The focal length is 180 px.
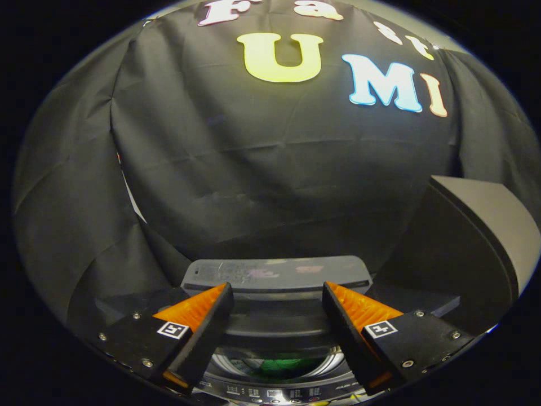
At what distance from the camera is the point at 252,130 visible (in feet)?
1.909

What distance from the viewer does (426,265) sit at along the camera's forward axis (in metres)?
0.208

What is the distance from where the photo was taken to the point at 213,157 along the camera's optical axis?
59.9 cm

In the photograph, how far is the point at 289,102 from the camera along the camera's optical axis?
0.552 meters

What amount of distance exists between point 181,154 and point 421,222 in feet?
2.251

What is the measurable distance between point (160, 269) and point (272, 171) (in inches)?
26.49

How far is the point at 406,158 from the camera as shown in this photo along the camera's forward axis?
0.644 m

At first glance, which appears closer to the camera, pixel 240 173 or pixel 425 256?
pixel 425 256

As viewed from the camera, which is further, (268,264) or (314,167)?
(314,167)

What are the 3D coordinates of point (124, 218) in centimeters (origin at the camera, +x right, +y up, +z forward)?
(-50.9, -5.4, 49.2)

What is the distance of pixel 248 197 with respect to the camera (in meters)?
0.694

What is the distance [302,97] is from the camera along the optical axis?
1.791ft

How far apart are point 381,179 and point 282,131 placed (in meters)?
0.482

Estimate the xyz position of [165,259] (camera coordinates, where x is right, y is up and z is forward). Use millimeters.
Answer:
(-468, -275, 685)

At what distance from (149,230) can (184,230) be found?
0.151m

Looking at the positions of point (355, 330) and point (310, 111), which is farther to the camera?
point (310, 111)

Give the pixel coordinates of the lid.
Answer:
(471, 236)

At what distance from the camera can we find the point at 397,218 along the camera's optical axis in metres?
0.807

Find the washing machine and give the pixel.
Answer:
(278,326)
